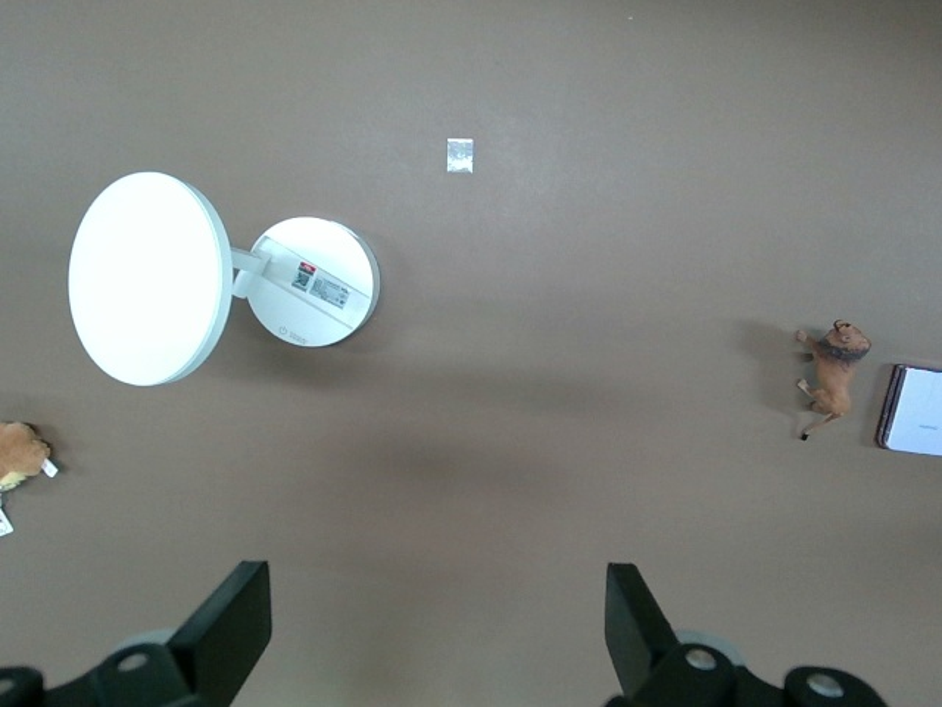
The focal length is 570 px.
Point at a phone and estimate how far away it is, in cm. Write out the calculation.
Pixel: (913, 408)
Edges: (907, 453), (917, 365)
Apparent size = √((917 - 907)² + (453 - 365)²) = 89 px
Physical size ≈ 9.0 cm
Distance from the camera = focal length · physical size / apparent size = 570 · 9.0 / 89 = 57.6 cm
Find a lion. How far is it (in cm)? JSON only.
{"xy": [835, 376], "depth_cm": 53.7}
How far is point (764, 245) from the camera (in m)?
0.55
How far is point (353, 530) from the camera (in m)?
0.60
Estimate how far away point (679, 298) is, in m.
0.55
